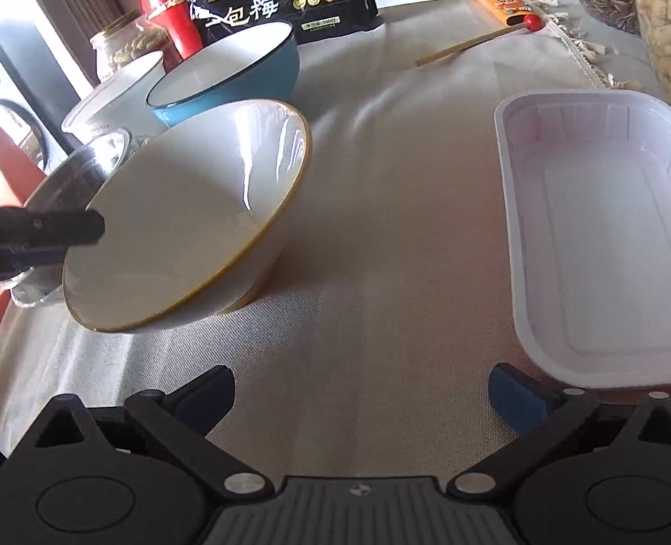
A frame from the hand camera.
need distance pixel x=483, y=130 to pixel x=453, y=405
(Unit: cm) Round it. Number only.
18
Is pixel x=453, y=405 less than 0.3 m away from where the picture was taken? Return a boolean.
True
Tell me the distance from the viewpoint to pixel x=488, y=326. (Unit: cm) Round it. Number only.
16
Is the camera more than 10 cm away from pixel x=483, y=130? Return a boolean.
True
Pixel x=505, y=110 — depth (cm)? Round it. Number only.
19
